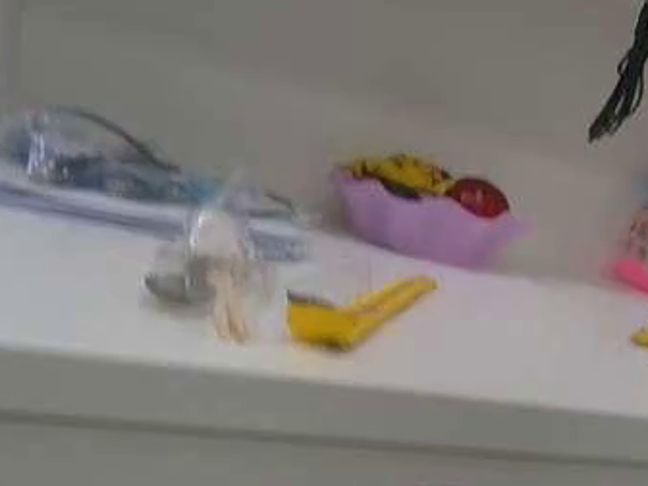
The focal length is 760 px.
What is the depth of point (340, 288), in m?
0.499
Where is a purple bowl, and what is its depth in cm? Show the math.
Location: (429, 226)
Edges: (345, 205), (504, 245)
Span in pixels = √((504 − 345)² + (245 − 205)²) = 164 px
True span ≈ 16.2 cm
Depth = focal length × true span ÷ span in pixels = 760 × 16.2 ÷ 164 = 75.1 cm
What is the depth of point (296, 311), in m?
0.332
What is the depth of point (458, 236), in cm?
71.8
